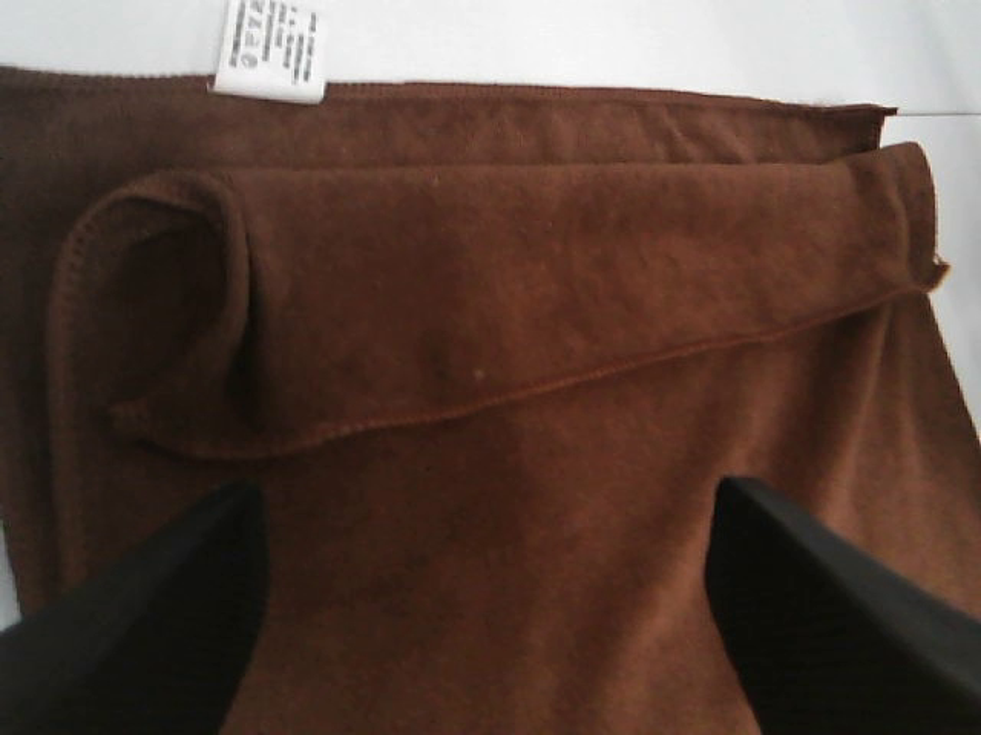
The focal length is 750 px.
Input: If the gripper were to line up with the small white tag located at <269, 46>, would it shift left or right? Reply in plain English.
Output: To line up with the small white tag located at <269, 46>, the gripper must shift left.
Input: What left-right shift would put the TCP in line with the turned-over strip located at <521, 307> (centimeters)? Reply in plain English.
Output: With respect to the gripper tips, the lateral displacement of the turned-over strip located at <521, 307> is 1.2 centimetres to the right.
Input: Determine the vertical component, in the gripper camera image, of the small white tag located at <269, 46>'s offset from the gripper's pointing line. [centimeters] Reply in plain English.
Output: In the wrist camera image, the vertical offset of the small white tag located at <269, 46> from the gripper's pointing line is 7.2 centimetres up.
